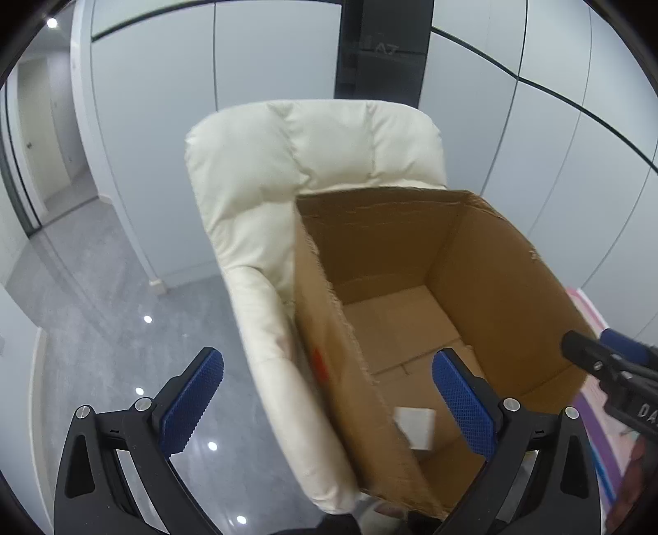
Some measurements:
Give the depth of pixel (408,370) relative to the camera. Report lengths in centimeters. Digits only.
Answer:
35.5
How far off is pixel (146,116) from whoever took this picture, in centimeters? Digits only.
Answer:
46.6
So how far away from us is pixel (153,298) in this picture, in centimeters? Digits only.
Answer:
89.9
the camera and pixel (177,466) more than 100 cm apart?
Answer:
no
